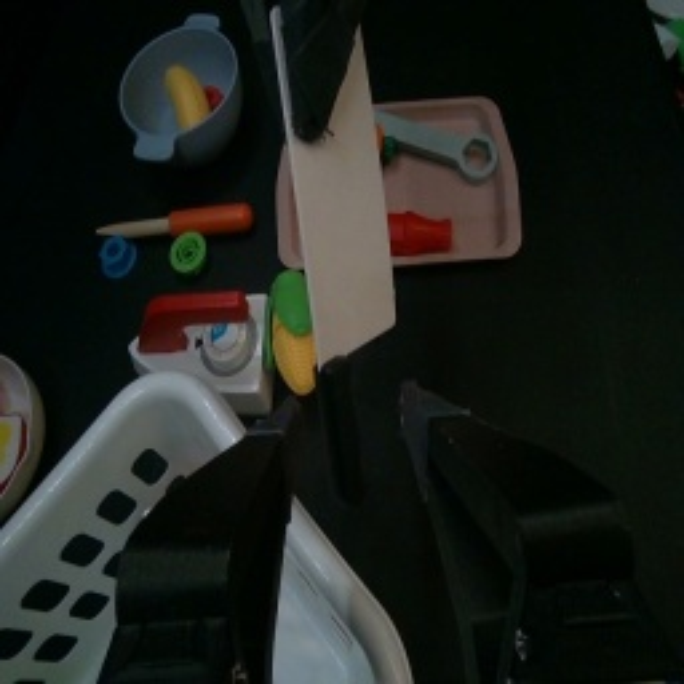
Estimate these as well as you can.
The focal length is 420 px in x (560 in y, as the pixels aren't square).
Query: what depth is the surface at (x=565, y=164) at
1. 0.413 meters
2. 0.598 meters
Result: 1
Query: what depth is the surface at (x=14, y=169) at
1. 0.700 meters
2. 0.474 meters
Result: 2
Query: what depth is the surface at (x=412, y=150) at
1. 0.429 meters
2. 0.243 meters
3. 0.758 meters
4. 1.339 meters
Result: 1
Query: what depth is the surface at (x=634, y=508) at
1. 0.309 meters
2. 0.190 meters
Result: 1
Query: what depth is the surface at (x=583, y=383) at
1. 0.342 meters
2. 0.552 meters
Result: 1
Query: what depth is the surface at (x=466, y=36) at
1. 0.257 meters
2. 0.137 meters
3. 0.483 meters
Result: 3
